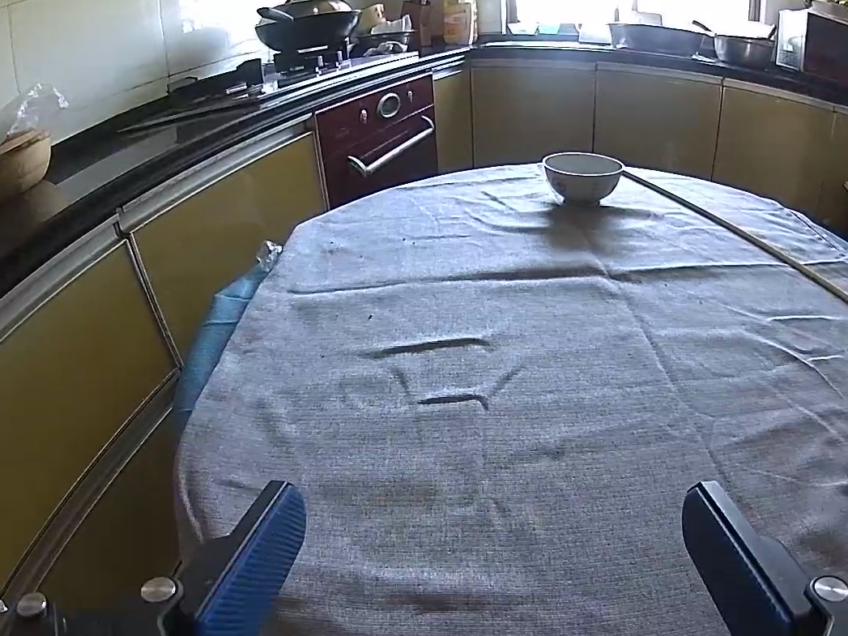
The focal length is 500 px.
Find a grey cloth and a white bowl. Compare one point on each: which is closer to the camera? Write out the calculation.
Grey cloth: pixel (491, 441), depth ≈ 34.0 cm
White bowl: pixel (582, 177), depth ≈ 63.6 cm
Depths: 34.0 < 63.6
Closer to the camera: grey cloth
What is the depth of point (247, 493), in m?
0.30
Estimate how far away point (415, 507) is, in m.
0.30
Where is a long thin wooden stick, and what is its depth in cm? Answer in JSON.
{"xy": [774, 253], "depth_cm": 56.5}
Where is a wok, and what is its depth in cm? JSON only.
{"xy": [306, 19], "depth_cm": 99.3}
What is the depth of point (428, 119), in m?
1.20
